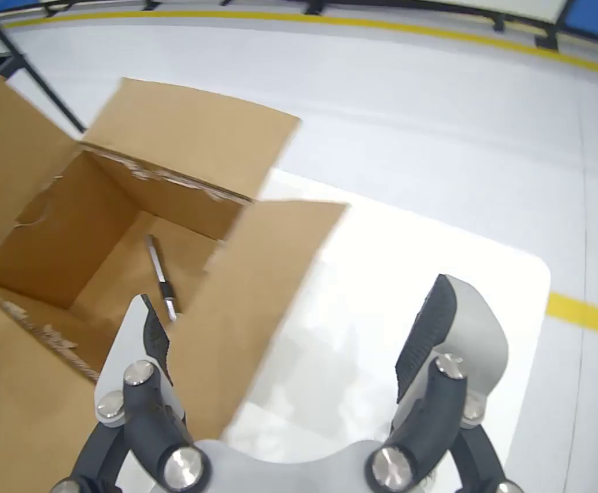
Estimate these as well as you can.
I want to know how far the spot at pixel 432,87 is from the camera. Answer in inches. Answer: 60.4 in.
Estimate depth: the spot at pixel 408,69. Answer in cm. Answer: 162.6 cm.
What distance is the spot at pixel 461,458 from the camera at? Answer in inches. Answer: 3.0 in.
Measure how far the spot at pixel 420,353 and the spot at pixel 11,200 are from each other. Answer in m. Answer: 0.508 m.
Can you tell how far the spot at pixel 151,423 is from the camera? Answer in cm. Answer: 6.5 cm.
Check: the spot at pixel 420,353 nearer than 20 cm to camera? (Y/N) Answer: Y.
